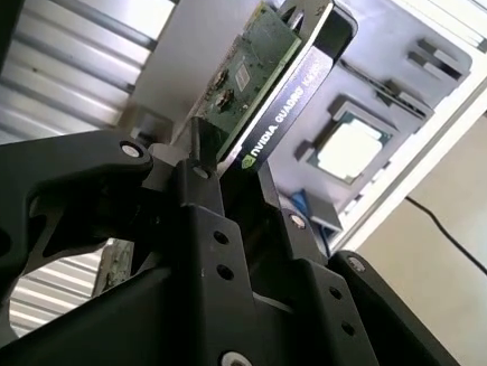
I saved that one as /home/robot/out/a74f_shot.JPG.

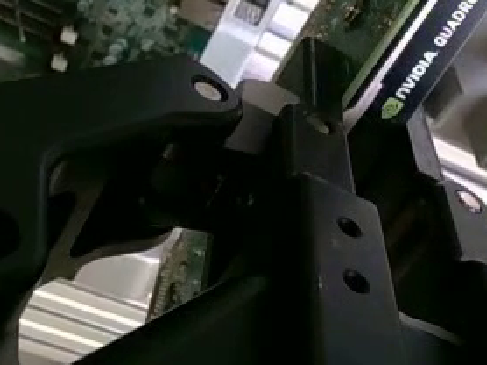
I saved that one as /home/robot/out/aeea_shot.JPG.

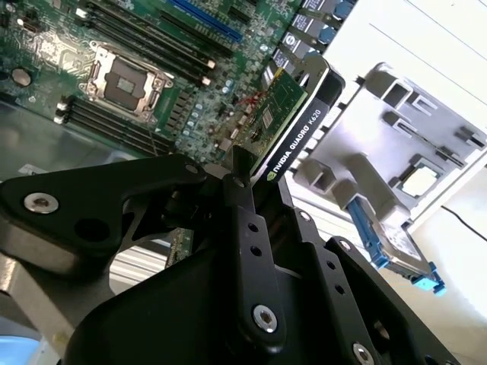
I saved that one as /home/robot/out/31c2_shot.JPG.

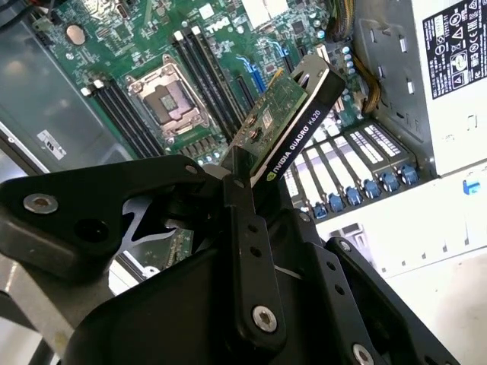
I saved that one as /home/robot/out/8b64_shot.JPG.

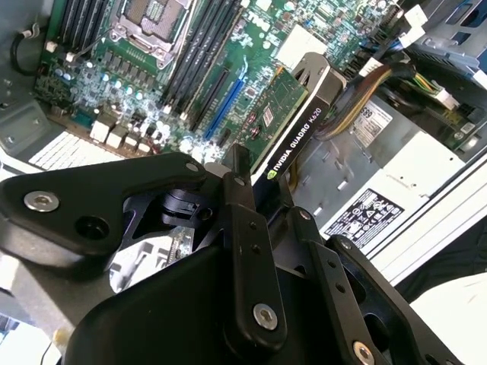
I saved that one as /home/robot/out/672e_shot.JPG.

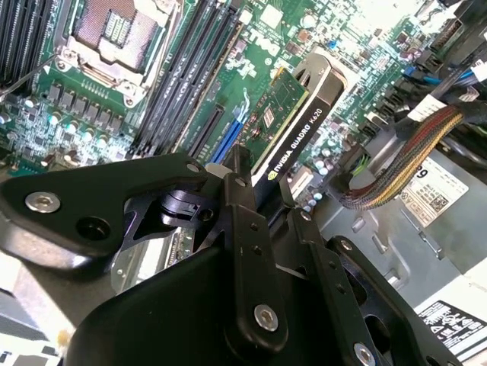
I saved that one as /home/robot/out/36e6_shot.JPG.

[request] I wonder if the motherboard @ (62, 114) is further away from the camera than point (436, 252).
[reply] yes
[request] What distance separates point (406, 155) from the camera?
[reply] 20.7 centimeters.
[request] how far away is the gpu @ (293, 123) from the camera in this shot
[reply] I'd say 12.0 centimeters.
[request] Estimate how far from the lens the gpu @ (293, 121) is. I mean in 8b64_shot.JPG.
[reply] Maybe 12.9 centimeters.
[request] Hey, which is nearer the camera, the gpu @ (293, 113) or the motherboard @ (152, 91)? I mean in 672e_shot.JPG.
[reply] The gpu is in front.
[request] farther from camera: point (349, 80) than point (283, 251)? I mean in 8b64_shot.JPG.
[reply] yes
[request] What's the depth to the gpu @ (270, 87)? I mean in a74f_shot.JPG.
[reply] Depth: 12.7 centimeters.
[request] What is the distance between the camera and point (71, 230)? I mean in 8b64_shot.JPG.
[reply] Depth: 6.7 centimeters.
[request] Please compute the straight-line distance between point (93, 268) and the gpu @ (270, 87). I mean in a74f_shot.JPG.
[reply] I get 36.5 centimeters.
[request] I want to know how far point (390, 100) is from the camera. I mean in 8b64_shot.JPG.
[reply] 33.1 centimeters, roughly.
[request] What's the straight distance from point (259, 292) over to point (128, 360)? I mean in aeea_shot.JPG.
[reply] Looks like 2.0 centimeters.
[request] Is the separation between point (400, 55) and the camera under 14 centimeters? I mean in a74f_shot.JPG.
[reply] no
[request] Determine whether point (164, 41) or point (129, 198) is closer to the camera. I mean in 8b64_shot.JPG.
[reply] The closer one is point (129, 198).
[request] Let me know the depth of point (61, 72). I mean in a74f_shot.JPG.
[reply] It's 32.5 centimeters away.
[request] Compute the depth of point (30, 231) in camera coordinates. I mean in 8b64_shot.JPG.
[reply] It's roughly 6.2 centimeters from the lens.
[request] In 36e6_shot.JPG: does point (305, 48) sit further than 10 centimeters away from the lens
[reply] yes
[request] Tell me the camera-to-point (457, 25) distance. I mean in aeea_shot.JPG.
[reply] Roughly 12.7 centimeters from the viewpoint.
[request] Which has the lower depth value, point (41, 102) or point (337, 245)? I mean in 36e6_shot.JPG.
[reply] Point (337, 245) is closest.
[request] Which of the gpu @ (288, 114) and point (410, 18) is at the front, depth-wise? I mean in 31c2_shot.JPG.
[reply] The gpu @ (288, 114) is closer to the camera.
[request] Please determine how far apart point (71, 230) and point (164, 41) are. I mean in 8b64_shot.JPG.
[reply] Around 33.7 centimeters, point to point.
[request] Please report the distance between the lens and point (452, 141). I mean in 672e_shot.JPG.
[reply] Point (452, 141) sits about 28.5 centimeters away.
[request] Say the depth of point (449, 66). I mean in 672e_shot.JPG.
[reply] About 28.0 centimeters.
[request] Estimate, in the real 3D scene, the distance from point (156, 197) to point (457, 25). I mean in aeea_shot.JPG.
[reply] Close to 6.5 centimeters.
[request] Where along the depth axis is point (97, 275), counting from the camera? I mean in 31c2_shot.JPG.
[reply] About 6.7 centimeters.
